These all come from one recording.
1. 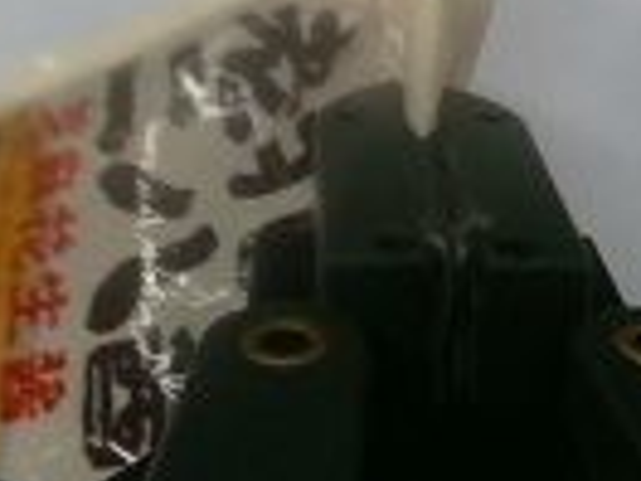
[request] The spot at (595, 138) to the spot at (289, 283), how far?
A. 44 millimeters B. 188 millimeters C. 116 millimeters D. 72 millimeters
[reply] C.
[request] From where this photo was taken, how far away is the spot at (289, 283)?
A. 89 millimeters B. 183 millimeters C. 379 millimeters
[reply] A.
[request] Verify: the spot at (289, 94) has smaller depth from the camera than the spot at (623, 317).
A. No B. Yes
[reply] A.
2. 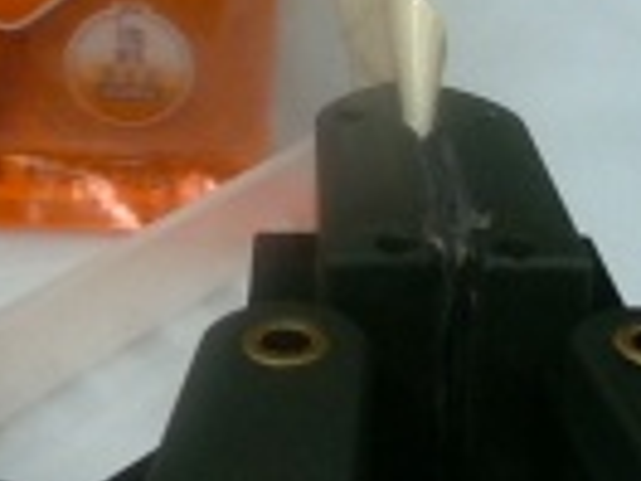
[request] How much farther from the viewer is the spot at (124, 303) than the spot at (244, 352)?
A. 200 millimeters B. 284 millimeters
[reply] A.
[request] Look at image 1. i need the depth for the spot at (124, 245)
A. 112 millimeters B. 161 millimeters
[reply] A.
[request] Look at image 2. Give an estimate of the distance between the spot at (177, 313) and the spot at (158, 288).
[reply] 19 millimeters
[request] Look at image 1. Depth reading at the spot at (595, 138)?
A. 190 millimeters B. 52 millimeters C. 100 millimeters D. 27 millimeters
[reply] A.
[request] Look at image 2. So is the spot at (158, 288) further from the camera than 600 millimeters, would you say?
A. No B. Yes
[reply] A.
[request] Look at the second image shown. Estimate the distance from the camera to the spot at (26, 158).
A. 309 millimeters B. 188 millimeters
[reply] A.
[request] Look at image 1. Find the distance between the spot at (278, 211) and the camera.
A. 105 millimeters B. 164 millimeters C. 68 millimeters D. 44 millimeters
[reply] A.
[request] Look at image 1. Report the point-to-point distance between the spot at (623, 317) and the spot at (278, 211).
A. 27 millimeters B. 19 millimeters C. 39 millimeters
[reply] C.
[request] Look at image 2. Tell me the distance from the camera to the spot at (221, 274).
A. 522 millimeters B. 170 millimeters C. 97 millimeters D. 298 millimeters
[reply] D.
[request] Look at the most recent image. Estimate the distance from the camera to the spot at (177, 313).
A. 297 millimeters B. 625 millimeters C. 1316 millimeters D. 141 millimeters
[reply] A.
